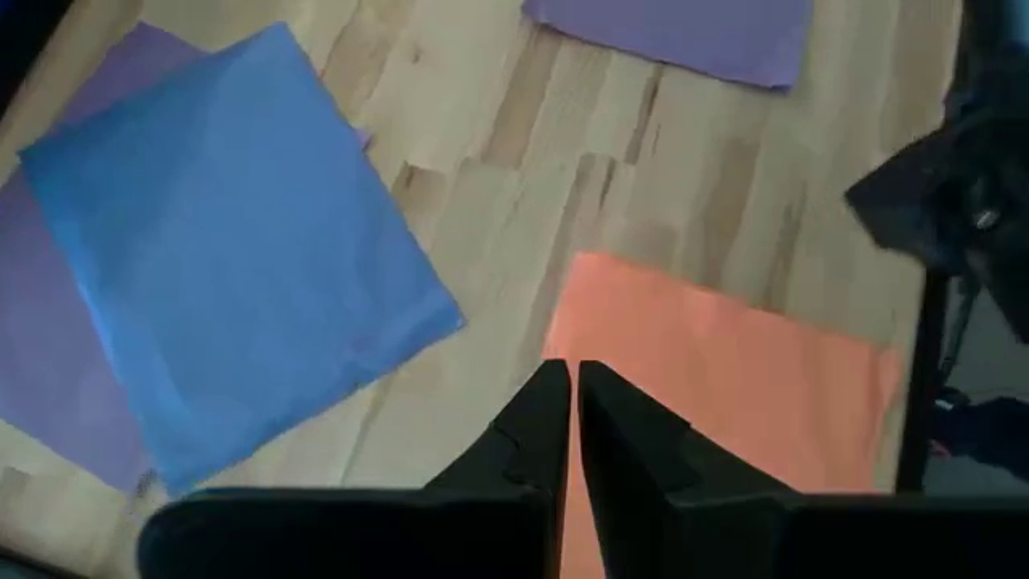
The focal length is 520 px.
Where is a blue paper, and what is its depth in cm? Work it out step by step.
Pixel: (266, 295)
Endpoints: (97, 324), (374, 171)
Size in the image = sqrt((374 - 97)**2 + (324 - 171)**2) = 316 px
Real size ~ 23.1 cm
Depth = focal length * real size / size in the image = 520 * 23.1 / 316 = 38.0 cm
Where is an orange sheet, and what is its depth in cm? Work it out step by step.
Pixel: (780, 386)
Endpoints: (554, 320), (878, 432)
Size in the image = sqrt((878 - 554)**2 + (432 - 320)**2) = 343 px
Real size ~ 24.5 cm
Depth = focal length * real size / size in the image = 520 * 24.5 / 343 = 37.1 cm
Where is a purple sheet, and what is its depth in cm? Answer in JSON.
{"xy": [733, 39], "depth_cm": 43.6}
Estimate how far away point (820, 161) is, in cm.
41.4
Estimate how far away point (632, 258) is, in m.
0.393
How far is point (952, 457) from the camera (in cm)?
36.4
